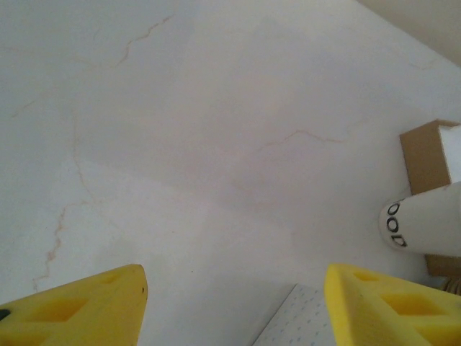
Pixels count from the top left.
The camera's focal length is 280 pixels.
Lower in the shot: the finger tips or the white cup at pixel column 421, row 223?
the finger tips
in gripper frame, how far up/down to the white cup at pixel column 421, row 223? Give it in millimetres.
113 mm down
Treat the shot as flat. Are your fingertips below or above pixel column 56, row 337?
above
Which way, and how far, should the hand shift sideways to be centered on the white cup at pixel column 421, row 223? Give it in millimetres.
208 mm to the right
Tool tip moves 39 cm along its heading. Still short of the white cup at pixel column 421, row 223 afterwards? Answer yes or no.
no
